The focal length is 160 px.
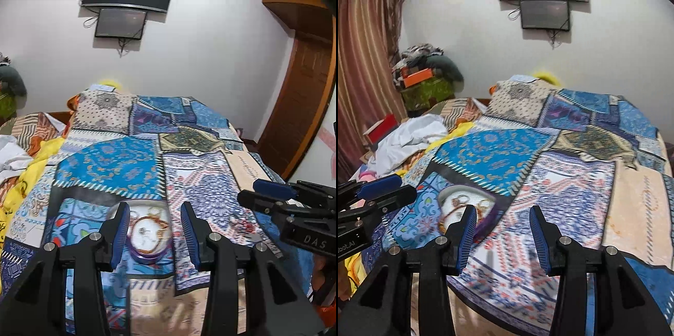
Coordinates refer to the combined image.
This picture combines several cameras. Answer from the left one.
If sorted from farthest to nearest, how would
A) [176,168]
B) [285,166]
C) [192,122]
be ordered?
[285,166], [192,122], [176,168]

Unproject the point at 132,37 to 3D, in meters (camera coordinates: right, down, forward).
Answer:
(-0.261, -1.060, 0.941)

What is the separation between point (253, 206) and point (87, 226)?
225 millimetres

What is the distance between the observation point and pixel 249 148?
6.937 ft

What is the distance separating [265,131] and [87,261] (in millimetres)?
2468

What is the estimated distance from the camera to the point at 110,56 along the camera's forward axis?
105.7 centimetres

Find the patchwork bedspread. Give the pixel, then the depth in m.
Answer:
[109, 165], 0.316 m

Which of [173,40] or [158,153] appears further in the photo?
[173,40]

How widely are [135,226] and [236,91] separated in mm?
1893

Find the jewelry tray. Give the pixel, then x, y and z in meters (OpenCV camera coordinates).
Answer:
(149, 227), at (-0.026, 0.087, 0.220)

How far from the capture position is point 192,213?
0.105 m

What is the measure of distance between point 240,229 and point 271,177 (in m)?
0.280

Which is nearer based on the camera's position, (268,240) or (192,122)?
(268,240)

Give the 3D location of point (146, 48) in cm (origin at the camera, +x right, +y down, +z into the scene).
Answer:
(-16.7, -104.2, 109.4)

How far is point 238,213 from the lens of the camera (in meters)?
0.251

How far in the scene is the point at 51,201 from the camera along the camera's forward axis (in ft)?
0.739

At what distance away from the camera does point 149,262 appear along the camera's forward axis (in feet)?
0.626

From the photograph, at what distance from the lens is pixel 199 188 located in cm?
31.0

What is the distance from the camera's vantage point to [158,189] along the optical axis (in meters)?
0.311
